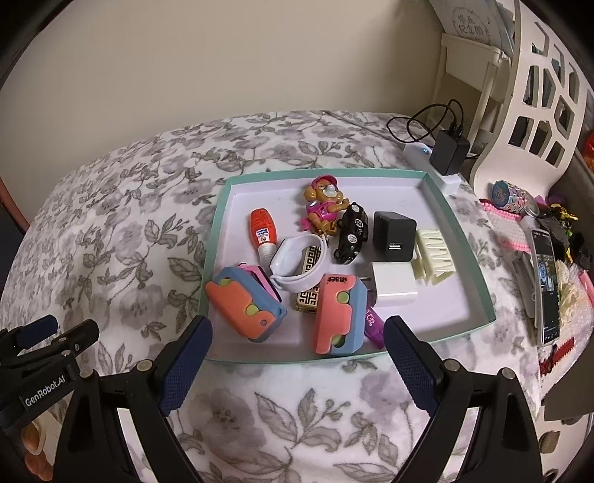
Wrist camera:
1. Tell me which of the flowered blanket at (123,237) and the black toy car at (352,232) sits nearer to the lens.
the black toy car
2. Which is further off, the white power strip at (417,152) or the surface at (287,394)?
the white power strip at (417,152)
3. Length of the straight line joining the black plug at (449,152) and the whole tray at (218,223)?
about 13.1 in
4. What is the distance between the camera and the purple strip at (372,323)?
about 7.5 in
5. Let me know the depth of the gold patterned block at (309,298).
about 7.9 in
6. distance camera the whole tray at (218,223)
about 9.9 in
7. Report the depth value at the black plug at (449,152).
about 9.9 in
